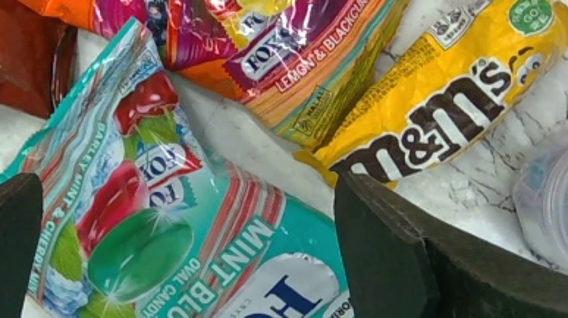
tool tip to the teal mint pack:
10 centimetres
